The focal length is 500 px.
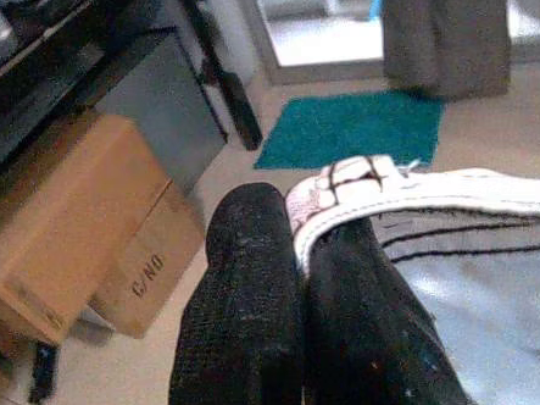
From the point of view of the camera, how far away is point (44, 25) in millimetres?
825

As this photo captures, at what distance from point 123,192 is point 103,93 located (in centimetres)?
26.2

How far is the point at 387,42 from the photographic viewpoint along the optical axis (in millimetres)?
1200

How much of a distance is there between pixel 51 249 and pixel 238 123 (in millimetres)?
675

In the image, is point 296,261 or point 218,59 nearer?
point 296,261

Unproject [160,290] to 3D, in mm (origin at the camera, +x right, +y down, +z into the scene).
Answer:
(-247, 199, 1114)

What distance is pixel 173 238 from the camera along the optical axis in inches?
44.73

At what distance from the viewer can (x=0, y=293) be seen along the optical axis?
0.812 m

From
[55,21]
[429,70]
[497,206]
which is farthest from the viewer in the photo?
[429,70]

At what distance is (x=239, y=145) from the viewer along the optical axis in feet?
4.806

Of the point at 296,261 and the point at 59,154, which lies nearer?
the point at 296,261

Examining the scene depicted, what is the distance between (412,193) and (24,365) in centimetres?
123.0

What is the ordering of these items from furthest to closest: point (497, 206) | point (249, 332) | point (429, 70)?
point (429, 70)
point (497, 206)
point (249, 332)

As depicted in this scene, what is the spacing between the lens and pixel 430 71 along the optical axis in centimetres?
118.4

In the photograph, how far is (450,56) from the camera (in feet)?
3.811

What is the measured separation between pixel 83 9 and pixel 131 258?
0.501m

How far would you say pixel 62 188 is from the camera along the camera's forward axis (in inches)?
35.53

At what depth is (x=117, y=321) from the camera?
3.398 ft

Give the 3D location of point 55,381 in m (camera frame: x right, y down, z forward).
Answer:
(-0.463, 0.385, 1.063)

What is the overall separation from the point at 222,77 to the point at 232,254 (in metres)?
1.299

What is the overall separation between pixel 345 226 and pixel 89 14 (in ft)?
3.128

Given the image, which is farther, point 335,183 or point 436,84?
point 436,84

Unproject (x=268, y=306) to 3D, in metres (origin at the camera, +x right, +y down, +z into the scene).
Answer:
(0.000, 0.013, 0.064)
